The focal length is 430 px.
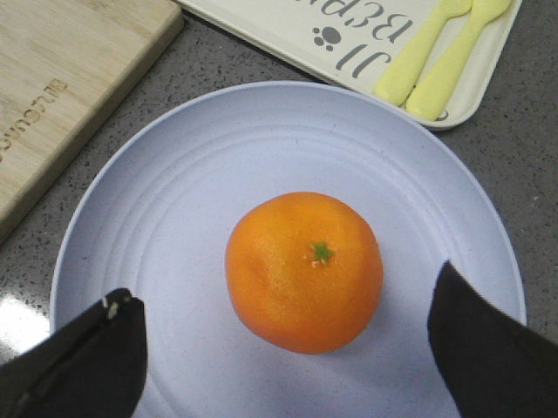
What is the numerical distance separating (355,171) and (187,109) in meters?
0.103

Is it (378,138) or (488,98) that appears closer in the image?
(378,138)

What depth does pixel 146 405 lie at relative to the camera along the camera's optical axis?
0.205 meters

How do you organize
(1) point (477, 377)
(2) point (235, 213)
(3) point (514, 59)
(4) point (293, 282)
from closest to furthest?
(1) point (477, 377), (4) point (293, 282), (2) point (235, 213), (3) point (514, 59)

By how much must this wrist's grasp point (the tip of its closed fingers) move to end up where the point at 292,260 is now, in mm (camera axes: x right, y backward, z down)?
(4, -60, -6)

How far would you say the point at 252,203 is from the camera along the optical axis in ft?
0.813

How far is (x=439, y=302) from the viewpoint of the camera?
0.355 feet

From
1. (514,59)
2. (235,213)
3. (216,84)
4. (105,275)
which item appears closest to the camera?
(105,275)

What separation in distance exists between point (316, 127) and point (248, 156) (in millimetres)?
44

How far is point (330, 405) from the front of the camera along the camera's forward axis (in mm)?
214

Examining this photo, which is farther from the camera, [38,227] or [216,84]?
[216,84]

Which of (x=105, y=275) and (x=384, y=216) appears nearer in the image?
(x=105, y=275)

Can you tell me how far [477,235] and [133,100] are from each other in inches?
8.47

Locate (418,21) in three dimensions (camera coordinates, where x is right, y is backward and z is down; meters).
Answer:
(0.101, -0.307, -0.126)

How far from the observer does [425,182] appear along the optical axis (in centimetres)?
24.8

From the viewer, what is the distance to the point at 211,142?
0.819ft

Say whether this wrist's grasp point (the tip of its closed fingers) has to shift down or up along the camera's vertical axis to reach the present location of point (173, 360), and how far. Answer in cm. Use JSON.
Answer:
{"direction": "down", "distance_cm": 4.8}

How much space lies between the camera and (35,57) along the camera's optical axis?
254mm

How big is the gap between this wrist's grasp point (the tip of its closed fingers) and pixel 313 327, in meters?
0.063

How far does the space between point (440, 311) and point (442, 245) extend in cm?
14.2

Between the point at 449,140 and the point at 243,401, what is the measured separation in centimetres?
19.9

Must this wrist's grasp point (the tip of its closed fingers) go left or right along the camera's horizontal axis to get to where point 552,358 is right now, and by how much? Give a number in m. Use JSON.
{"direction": "right", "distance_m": 0.045}

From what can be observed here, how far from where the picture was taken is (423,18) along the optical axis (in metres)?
0.308

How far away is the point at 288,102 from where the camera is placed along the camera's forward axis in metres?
0.250

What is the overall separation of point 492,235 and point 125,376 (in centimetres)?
19.5

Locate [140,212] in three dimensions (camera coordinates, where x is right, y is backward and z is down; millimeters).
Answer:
(-73, -231, 8)

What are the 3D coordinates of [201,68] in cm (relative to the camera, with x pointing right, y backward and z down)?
(-4.8, -27.9, -8.5)
